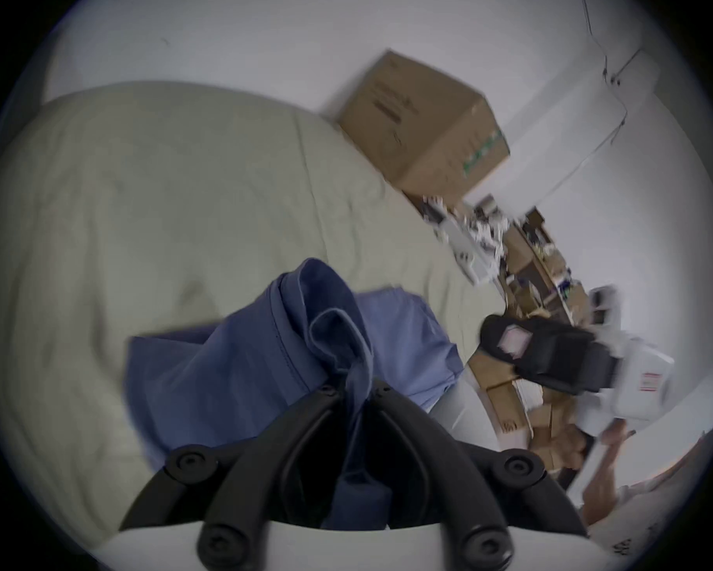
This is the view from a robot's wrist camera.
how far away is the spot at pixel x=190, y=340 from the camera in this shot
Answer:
Roughly 169 mm.
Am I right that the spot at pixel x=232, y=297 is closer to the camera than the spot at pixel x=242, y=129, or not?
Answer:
yes
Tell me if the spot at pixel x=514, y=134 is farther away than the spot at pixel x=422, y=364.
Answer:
yes
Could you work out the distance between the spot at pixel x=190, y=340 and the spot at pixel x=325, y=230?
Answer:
It's about 280 mm.
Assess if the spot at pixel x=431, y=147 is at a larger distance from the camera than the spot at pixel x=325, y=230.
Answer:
yes
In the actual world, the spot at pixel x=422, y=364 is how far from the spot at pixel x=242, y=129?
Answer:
647 mm
